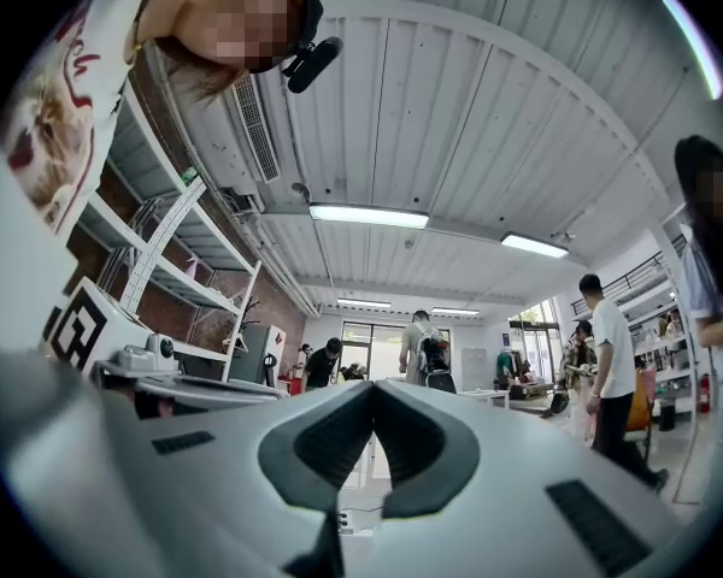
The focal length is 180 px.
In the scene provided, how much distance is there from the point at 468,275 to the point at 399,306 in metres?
2.208

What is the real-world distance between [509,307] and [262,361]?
5706 millimetres

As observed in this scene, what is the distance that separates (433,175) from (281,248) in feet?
8.900

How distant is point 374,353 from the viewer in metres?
5.197

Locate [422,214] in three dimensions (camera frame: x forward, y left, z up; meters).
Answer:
(1.697, -0.604, 0.748)

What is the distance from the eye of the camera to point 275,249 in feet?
8.266

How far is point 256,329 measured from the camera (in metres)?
2.320

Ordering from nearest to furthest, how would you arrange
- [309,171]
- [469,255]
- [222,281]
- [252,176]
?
1. [252,176]
2. [309,171]
3. [222,281]
4. [469,255]

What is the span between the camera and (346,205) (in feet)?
5.664

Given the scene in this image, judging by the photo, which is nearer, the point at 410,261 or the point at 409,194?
the point at 409,194

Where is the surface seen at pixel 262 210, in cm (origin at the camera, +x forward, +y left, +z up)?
(209.5, 128.1, 101.1)

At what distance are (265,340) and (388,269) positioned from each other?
2.394m

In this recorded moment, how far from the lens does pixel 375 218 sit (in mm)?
1801

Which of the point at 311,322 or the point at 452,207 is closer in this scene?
the point at 452,207

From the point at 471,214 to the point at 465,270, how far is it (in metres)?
1.371

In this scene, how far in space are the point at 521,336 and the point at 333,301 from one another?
6.197 metres

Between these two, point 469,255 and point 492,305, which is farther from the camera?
point 492,305

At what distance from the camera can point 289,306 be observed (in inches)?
172.91

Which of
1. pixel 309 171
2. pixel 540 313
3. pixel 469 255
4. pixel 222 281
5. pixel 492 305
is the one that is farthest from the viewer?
pixel 540 313

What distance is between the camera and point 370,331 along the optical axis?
540.2 centimetres

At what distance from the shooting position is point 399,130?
1297mm

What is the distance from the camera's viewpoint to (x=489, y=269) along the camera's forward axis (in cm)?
293.1

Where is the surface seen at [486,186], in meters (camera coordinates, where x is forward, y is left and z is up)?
(1.586, -1.345, 1.138)
